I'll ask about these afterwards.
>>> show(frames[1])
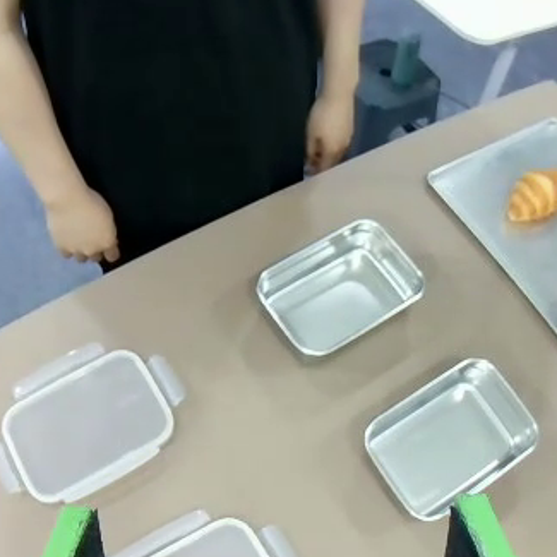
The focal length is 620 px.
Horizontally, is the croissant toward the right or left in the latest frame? Right
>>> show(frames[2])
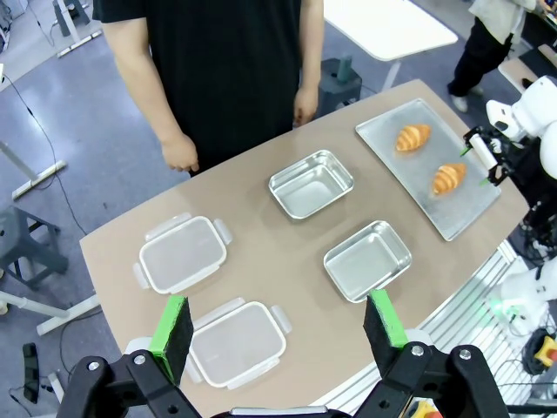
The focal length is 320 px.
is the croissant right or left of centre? Right
